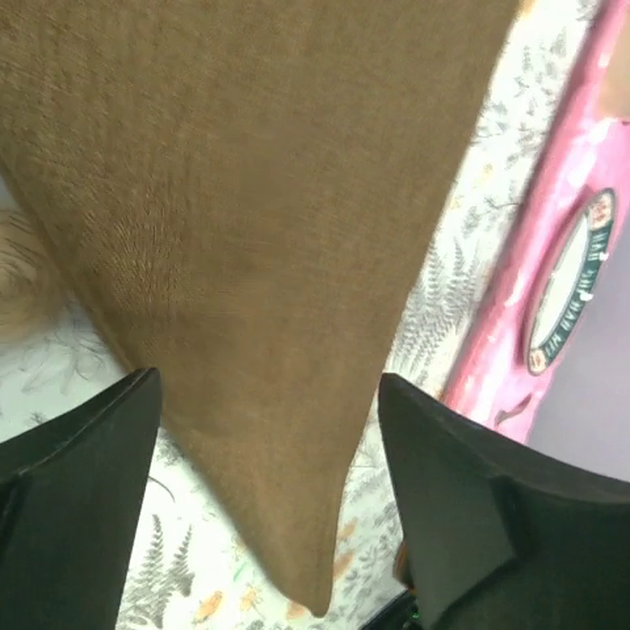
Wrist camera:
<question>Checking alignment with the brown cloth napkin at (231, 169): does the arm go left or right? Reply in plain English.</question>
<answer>Going by the photo, left.</answer>
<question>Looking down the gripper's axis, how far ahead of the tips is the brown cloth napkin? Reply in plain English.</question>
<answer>Looks like 0.075 m.</answer>
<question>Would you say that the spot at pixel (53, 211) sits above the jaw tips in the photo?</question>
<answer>Yes.</answer>
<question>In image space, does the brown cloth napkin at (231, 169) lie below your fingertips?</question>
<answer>No.</answer>
